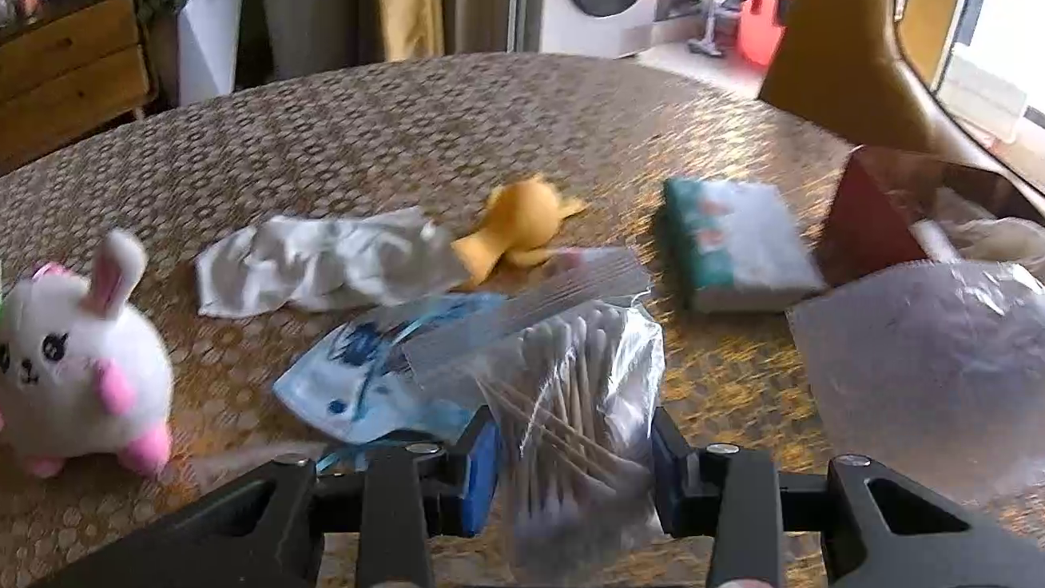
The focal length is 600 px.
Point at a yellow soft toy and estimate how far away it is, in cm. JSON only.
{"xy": [526, 212], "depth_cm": 35.6}
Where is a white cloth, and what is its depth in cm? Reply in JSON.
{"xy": [384, 259], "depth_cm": 34.0}
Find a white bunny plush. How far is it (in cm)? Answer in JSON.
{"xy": [73, 367], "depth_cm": 17.9}
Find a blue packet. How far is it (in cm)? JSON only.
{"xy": [353, 388], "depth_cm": 27.2}
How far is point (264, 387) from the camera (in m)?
0.273
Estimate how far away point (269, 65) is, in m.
1.623
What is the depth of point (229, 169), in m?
0.421
